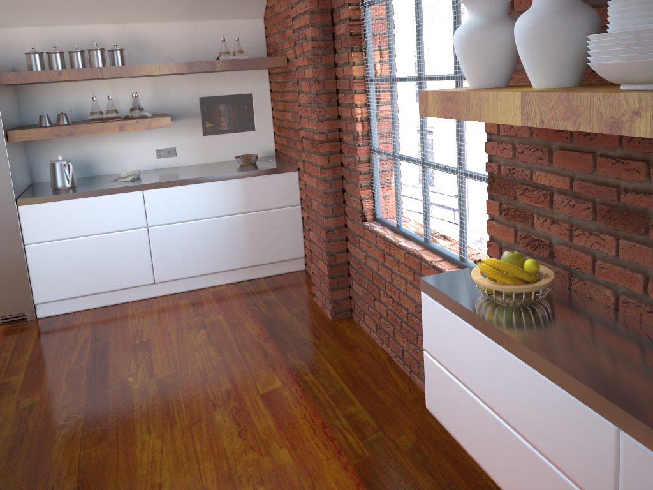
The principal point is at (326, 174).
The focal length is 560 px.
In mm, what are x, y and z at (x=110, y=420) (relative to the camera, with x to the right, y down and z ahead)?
(-1034, 1174, 2681)

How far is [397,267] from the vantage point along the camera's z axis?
9.40 feet

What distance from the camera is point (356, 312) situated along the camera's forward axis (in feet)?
11.6

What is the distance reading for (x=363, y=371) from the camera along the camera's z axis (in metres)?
2.95

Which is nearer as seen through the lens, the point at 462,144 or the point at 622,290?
the point at 622,290

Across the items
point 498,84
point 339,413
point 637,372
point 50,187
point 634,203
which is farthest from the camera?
point 50,187

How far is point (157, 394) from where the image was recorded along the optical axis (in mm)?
2873

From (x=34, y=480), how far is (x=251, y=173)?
7.99 feet

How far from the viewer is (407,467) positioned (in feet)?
7.28

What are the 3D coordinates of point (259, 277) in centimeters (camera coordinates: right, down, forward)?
(-53, 82, 445)

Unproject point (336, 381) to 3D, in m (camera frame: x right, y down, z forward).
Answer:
(0.05, 1.06, 2.87)

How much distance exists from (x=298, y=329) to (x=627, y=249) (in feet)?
7.81

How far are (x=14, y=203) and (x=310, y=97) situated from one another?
7.03ft

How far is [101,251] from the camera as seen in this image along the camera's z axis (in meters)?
4.01

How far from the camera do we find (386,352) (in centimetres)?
314

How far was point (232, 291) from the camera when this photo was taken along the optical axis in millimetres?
4203

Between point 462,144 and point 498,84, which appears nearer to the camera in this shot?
point 498,84

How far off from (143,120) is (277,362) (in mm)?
1997

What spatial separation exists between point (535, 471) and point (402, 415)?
124cm

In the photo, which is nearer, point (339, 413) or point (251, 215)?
point (339, 413)

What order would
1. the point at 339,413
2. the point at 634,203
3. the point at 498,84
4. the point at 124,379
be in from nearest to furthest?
the point at 634,203 < the point at 498,84 < the point at 339,413 < the point at 124,379

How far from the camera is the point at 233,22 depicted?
478 centimetres

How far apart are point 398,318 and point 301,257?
5.55 ft
